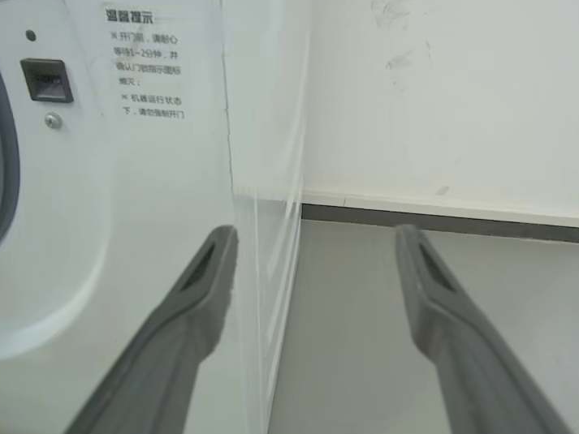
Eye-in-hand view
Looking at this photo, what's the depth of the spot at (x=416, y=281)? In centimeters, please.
Its depth is about 9.2 cm.
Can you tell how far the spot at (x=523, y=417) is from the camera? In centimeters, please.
Estimated at 6.1 cm.
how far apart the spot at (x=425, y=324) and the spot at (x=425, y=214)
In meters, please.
Roughly 0.835 m.
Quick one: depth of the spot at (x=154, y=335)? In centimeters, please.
I'd estimate 7.7 cm.
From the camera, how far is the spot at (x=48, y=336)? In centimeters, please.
Its depth is about 31.2 cm.
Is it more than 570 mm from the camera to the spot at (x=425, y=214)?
yes
